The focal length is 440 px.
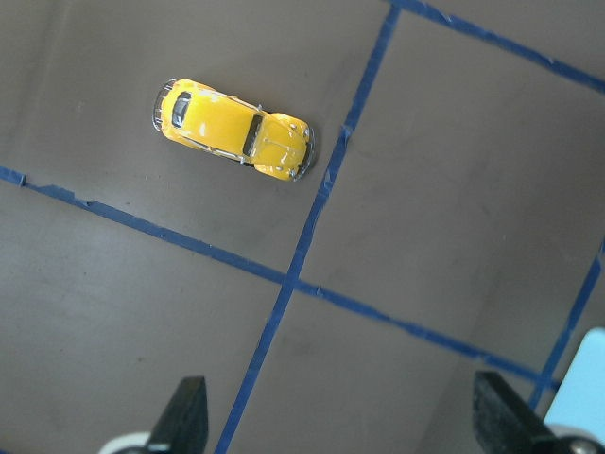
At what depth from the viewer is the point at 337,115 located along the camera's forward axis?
354mm

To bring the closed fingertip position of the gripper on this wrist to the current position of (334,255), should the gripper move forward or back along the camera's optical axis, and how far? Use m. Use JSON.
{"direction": "forward", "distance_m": 0.207}

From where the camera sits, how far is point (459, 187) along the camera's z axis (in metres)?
0.36

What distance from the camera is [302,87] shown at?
352mm

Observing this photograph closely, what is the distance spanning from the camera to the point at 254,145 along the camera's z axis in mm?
320

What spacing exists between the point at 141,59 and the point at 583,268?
0.41 metres

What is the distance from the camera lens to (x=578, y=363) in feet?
1.21

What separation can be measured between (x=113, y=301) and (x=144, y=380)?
7.4cm

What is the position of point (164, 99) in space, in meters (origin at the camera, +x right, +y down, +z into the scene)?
(-0.109, -0.093, 0.329)

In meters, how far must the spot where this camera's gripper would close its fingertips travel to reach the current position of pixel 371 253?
0.21

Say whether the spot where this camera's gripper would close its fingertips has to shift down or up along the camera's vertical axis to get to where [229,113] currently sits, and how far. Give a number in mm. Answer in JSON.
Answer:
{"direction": "up", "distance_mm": 139}

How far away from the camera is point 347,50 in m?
0.35

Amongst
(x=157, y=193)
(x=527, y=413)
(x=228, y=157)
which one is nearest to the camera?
(x=527, y=413)

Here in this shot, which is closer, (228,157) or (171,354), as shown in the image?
(228,157)

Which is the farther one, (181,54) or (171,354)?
(171,354)

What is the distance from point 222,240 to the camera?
36.5 cm

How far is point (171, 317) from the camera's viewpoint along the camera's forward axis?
372mm

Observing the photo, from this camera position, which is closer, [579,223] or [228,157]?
[228,157]

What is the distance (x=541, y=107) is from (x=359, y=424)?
0.31 m

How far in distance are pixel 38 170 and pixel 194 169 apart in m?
0.13

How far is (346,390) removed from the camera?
0.38 meters

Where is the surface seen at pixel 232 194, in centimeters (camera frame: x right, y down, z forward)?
(-6.3, -2.4, 36.1)

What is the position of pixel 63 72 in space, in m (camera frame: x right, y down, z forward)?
(-0.195, -0.121, 0.348)

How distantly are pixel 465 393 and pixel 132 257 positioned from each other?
0.31 m

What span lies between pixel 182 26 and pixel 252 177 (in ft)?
0.43

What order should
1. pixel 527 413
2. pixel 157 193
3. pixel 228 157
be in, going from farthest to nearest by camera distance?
pixel 157 193 > pixel 228 157 > pixel 527 413

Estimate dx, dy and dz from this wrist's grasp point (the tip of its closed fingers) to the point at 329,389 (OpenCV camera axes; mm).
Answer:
(8, 84, 221)
